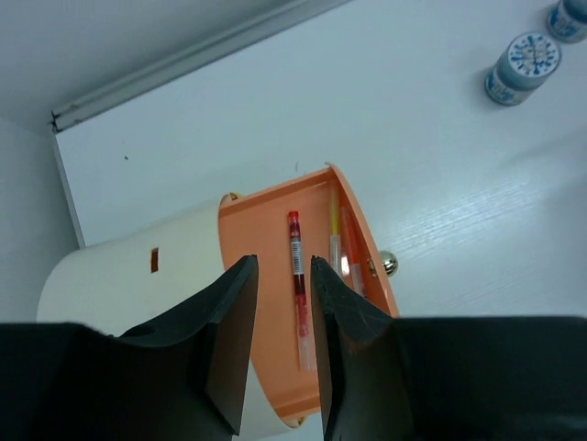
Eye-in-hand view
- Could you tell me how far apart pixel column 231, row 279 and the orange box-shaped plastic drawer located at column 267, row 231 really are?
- The 3D distance between pixel column 231, row 279 and the orange box-shaped plastic drawer located at column 267, row 231 comes to 0.217 metres.
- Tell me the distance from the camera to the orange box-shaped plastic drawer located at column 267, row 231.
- The camera sees the orange box-shaped plastic drawer located at column 267, row 231 at a depth of 0.331 metres.
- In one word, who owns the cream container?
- Unknown
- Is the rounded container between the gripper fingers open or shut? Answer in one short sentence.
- It is open.
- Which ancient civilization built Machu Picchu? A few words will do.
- The Inca civilization
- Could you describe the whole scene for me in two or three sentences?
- A black gripper points down at a white surface, where a cream, rounded container shows its orange inside. A few slim pen-like sticks with red, yellow and clear parts lie in the orange section. Two small bluish containers sit near the upper right corner.
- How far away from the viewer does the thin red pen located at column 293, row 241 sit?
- The range from the camera to the thin red pen located at column 293, row 241 is 0.323 metres.
